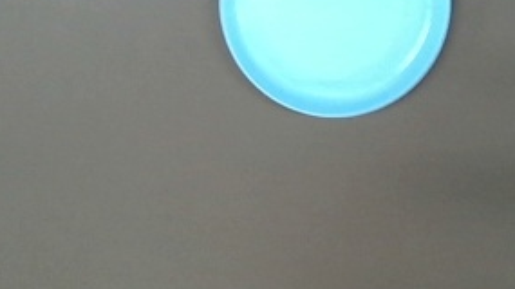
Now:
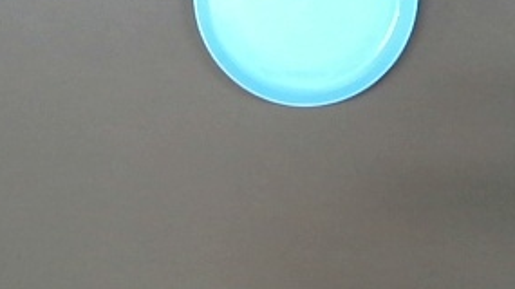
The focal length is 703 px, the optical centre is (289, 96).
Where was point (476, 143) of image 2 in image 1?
[508, 154]
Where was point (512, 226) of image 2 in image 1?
out of view
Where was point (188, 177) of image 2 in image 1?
[215, 187]
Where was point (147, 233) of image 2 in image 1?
[173, 243]
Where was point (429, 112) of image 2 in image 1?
[460, 123]
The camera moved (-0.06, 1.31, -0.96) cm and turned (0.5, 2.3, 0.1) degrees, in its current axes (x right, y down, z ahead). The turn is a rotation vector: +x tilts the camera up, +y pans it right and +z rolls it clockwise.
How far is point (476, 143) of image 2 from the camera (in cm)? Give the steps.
Match in image 1: (508, 154)
Lens distortion: small
Without the rotation = (508, 154) rotated by (-0.5, -2.3, -0.1) degrees = (478, 159)
Disparity in y = 159 - 143 = 16 px
Pixels from centre = 159 - 96 = 63 px
Depth = (focal length * move down - pixels from centre * move ahead) / disparity = (703 * 1.31 - 63 * (-0.96)) / 16 = (920.93 - (-60.48)) / 16 = 981.41 / 16 = 61.3 cm
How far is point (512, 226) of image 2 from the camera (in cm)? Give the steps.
Match in image 1: out of view, so can't triangulate
Depth by eye: about 61.4 cm
